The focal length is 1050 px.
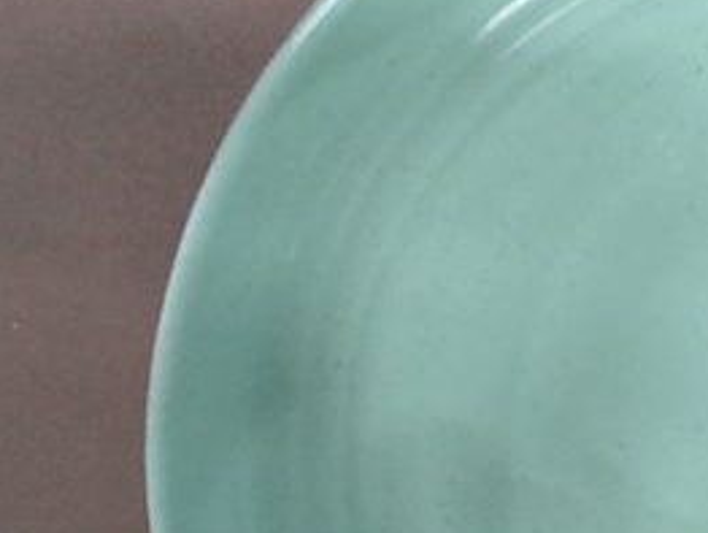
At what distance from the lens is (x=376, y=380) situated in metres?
0.157

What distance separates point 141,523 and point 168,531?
1.51 inches

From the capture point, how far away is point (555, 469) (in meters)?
0.153

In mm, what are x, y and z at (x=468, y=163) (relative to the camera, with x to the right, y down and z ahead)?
(16, -14, 145)

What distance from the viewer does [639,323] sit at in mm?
144

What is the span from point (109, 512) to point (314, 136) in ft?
0.279

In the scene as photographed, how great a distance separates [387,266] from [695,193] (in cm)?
4.4

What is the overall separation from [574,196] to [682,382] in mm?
31

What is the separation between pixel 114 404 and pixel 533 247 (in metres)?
0.077

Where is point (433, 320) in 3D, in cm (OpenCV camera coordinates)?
(1.2, 0.8, 15.3)

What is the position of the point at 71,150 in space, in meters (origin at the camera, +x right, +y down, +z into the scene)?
(-0.042, -0.017, 0.174)

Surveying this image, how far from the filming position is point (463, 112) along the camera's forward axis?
14.2cm

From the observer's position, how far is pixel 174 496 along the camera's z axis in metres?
0.149

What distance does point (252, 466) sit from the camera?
15.6 cm

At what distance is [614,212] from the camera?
142mm

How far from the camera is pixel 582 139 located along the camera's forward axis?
14.0 centimetres

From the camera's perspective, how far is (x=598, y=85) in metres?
0.138

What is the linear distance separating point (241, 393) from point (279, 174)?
0.033m
